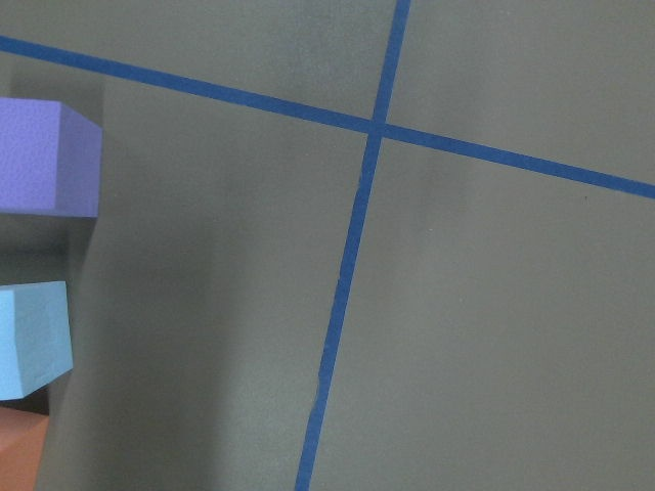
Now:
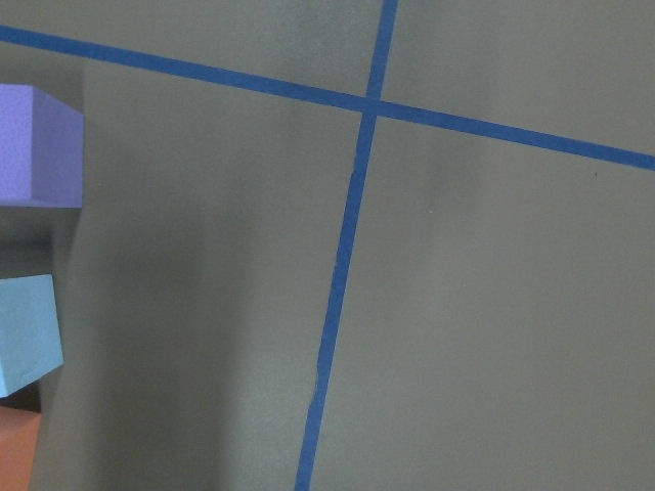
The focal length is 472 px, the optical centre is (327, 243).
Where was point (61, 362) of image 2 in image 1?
[71, 366]
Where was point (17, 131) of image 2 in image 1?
[44, 144]
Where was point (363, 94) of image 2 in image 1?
[369, 117]
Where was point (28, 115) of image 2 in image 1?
[55, 129]
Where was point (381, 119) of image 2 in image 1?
[385, 140]
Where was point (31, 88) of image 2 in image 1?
[59, 104]
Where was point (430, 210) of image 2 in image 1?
[430, 228]
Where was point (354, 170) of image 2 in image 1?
[359, 188]
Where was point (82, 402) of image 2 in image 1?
[90, 405]
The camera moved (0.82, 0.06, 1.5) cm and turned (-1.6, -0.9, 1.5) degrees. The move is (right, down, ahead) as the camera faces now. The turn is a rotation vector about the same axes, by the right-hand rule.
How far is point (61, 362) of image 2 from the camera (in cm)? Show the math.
Match in image 1: (71, 366)
Lens distortion: small
Corrected for the turn = (71, 366) rotated by (1.6, 0.9, -1.5) degrees = (85, 358)
Disparity in x = 85 - 61 = 24 px
Pixels from centre = 85 - 327 = -242 px
Depth = (focal length * move right - pixels from centre * move ahead) / disparity = (472 * 0.82 - (-242) * 1.5) / 24 = (387.04 - (-363)) / 24 = 750.04 / 24 = 31.3 cm
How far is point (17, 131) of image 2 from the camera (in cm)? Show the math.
Match in image 1: (44, 144)
Lens distortion: small
Corrected for the turn = (44, 144) rotated by (1.6, 0.9, -1.5) degrees = (50, 138)
Disparity in x = 50 - 17 = 33 px
Pixels from centre = 50 - 327 = -277 px
Depth = (focal length * move right - pixels from centre * move ahead) / disparity = (472 * 0.82 - (-277) * 1.5) / 33 = (387.04 - (-415.5)) / 33 = 802.54 / 33 = 24.3 cm
